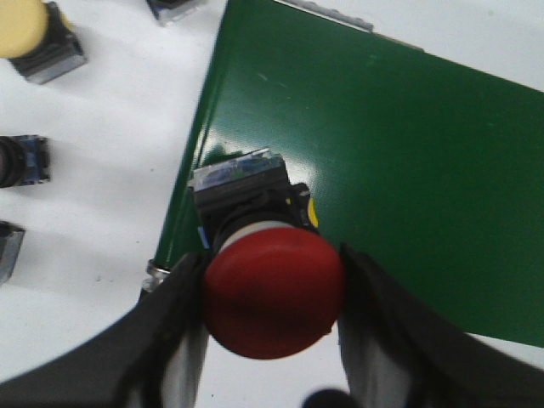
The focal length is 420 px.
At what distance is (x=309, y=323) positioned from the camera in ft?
0.365

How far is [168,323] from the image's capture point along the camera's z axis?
0.267ft

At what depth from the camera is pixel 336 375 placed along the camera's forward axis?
313 mm

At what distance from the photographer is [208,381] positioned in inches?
11.72

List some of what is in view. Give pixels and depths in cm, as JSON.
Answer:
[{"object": "red mushroom-head push button", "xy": [270, 299], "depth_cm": 10.7}]

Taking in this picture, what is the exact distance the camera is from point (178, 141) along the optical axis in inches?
11.11

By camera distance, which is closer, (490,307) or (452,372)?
(452,372)

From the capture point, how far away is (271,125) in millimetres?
222

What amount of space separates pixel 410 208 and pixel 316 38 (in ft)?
0.354

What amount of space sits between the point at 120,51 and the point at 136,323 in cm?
23.6

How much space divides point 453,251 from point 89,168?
23.3 centimetres

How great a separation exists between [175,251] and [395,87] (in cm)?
14.9

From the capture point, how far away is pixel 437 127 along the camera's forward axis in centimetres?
23.7

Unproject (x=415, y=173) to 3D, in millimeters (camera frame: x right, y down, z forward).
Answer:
(81, -6, 237)

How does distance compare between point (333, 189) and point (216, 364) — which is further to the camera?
point (216, 364)

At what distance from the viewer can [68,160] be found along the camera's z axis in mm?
273

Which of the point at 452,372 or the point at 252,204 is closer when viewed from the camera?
the point at 452,372

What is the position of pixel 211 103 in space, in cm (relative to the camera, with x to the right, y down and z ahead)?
(-3.2, -4.3, 21.8)
